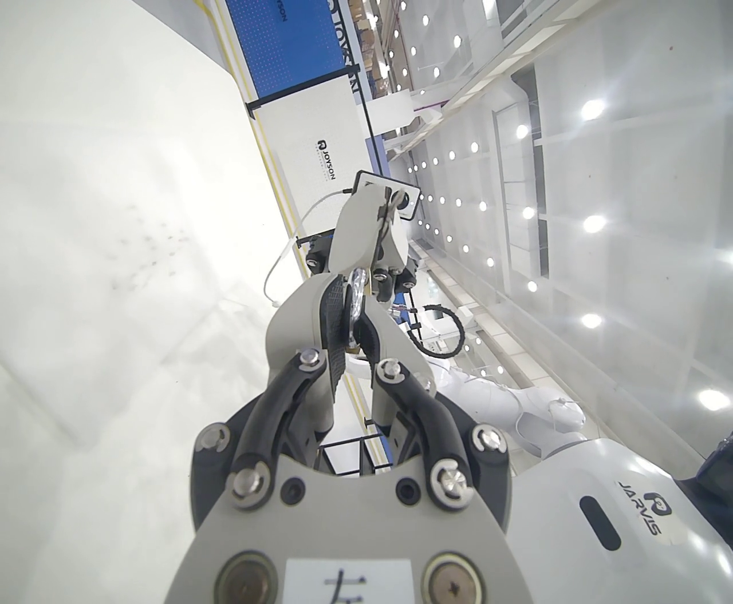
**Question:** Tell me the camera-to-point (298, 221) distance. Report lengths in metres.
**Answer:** 3.1

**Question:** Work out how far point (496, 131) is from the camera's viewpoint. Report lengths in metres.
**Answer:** 8.7

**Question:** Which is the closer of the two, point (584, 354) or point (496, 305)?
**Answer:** point (584, 354)

